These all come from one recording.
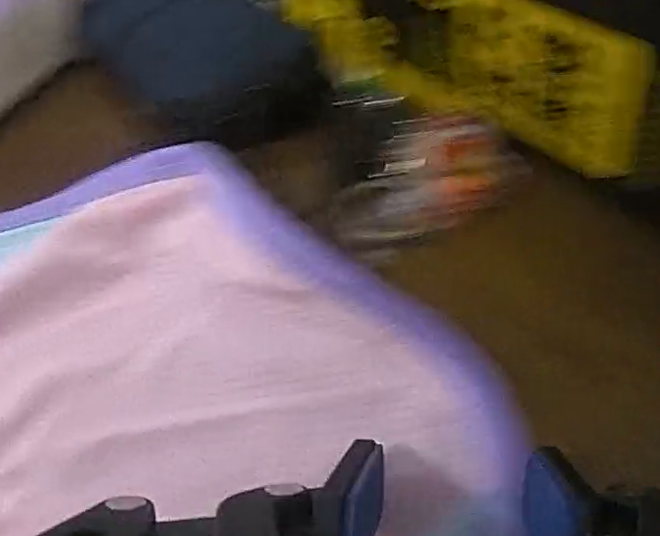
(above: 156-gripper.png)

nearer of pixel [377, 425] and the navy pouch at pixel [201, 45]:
Pixel [377, 425]
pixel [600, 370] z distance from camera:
17.9 cm
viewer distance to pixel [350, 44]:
26.2 cm
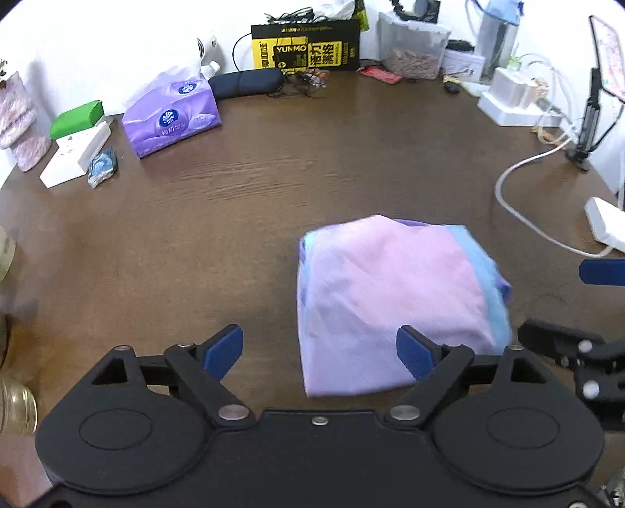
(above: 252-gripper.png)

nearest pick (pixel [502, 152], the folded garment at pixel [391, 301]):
The folded garment at pixel [391, 301]
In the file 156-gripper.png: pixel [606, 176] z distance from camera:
21.3 cm
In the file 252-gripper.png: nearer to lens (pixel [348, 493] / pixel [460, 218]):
Pixel [348, 493]
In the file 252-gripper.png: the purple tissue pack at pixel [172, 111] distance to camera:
30.4 cm
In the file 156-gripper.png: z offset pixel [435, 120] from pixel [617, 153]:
3.9 cm
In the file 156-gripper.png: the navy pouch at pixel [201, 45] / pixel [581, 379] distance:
17.5 cm
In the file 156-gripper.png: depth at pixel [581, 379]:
17.8 cm
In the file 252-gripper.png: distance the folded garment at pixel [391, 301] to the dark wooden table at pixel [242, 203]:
17.4 cm
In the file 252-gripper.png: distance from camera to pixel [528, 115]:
36.7 cm
